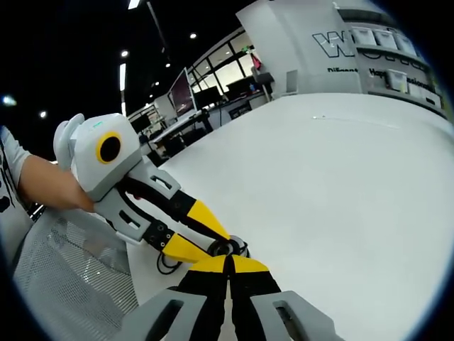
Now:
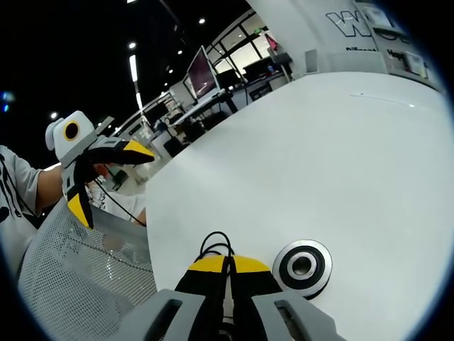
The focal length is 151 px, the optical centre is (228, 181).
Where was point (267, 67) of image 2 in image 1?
[249, 86]
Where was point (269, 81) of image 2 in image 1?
[250, 100]
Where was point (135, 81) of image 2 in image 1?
[122, 90]
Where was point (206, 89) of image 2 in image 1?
[184, 109]
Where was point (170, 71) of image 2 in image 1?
[156, 83]
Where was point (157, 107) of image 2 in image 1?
[141, 118]
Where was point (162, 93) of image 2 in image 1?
[147, 104]
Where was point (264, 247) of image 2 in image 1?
[208, 242]
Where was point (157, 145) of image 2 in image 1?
hidden
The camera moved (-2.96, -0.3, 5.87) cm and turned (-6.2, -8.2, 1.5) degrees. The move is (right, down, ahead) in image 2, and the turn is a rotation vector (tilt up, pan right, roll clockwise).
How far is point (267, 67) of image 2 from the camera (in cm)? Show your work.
Same point in image 1: (249, 86)
Lens distortion: too large to triangulate
Estimated depth ≈ 186.7 cm
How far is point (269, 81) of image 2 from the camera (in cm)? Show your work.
Same point in image 1: (250, 100)
Lens distortion: too large to triangulate
Estimated depth ≈ 170.5 cm
